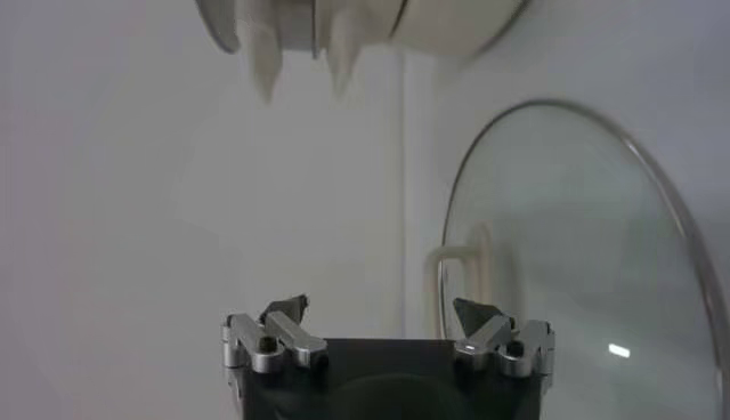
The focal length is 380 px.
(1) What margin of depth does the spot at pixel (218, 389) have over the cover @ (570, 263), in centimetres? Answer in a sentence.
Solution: Subtracting the depth of the cover @ (570, 263) from that of the spot at pixel (218, 389) gives 33.0cm.
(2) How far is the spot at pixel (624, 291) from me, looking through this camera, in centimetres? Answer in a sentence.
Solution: From where the picture was taken, the spot at pixel (624, 291) is about 19.6cm away.
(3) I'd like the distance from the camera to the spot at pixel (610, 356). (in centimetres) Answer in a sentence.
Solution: In camera coordinates, the spot at pixel (610, 356) has a depth of 20.6cm.
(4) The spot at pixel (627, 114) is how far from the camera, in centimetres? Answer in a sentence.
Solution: The camera sees the spot at pixel (627, 114) at a depth of 19.1cm.
